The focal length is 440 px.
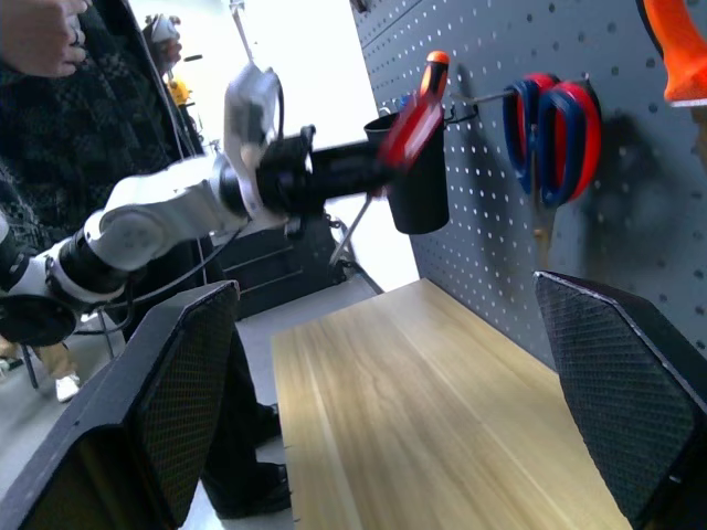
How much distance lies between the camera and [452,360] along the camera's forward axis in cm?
51.0

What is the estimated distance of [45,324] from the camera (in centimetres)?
39.5

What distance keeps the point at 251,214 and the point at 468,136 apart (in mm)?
245

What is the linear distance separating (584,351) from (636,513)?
27mm

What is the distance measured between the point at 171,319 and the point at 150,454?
0.072 ft

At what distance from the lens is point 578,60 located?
28.0 cm

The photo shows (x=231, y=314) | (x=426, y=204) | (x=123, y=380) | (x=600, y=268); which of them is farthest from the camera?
(x=426, y=204)

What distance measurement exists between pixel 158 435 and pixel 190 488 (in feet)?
0.05

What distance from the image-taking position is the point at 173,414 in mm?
66

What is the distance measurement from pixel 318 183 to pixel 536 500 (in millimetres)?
284

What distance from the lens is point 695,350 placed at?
2.54 inches

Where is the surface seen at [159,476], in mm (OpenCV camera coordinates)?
(-28, 31, 63)

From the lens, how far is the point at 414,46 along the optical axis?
19.49 inches

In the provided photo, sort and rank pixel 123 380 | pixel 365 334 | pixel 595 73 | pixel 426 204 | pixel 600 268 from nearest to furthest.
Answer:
pixel 123 380, pixel 595 73, pixel 600 268, pixel 426 204, pixel 365 334

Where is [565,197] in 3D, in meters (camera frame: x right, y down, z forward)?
(0.149, -0.046, 0.296)

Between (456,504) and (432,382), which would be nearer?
(456,504)

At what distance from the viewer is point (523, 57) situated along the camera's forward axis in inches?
13.04

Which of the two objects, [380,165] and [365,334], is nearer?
[380,165]

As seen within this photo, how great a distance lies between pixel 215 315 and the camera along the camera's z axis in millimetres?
87

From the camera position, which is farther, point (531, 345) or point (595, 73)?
point (531, 345)

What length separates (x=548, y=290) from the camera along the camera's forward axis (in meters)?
0.10

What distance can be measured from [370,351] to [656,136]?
418 millimetres

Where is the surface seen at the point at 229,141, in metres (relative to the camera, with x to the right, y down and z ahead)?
(-0.081, -0.084, 0.298)
